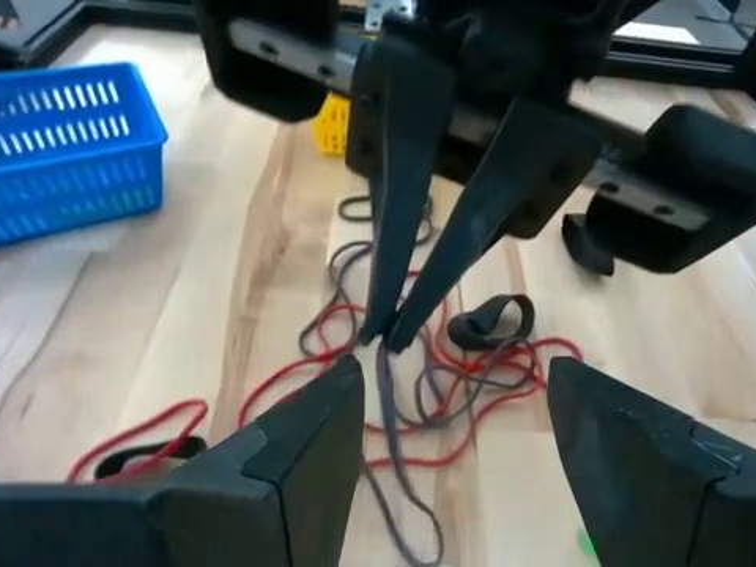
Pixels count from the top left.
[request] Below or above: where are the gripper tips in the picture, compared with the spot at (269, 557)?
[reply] The gripper tips appear above the spot at (269, 557) in the picture.
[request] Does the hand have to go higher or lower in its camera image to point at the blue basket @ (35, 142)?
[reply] Up, in the image.
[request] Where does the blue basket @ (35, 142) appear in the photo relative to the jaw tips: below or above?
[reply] In the photo, the blue basket @ (35, 142) is above the jaw tips.
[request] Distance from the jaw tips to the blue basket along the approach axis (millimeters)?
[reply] Close to 275 millimetres.
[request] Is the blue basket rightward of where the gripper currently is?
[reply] no
